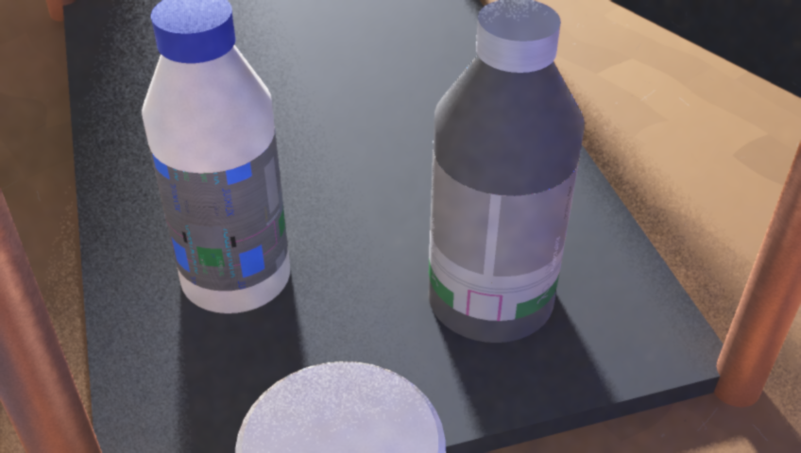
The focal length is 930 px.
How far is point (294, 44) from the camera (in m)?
0.596
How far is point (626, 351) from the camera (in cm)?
41.5
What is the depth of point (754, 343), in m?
0.380
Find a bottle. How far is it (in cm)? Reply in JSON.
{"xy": [503, 178], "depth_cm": 35.2}
